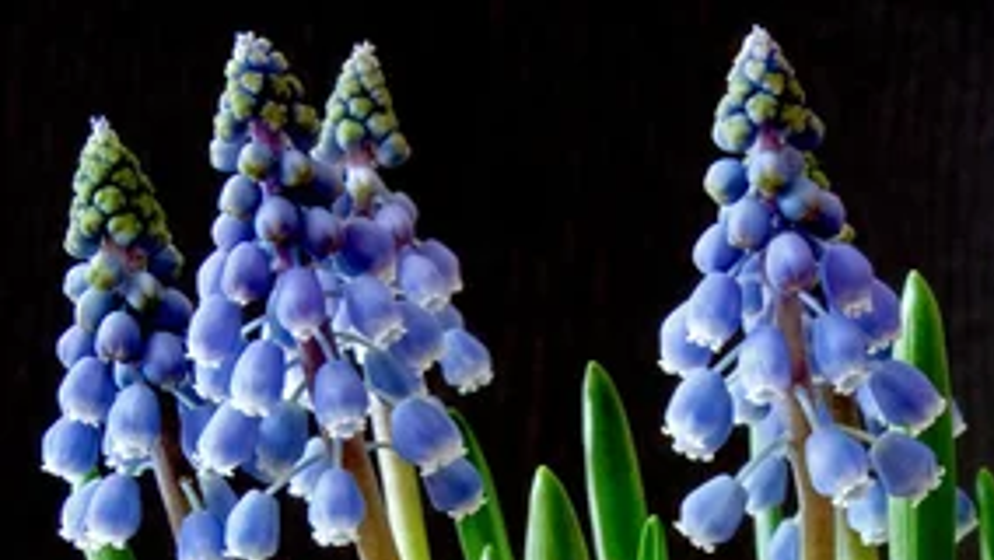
sensor-to-flower head at pixel x=323, y=302 distance: 29.8 cm
depth excess of the spot at x=5, y=190 over the spot at x=845, y=369: 14.6 cm
depth reading for the spot at x=782, y=148: 30.0 cm
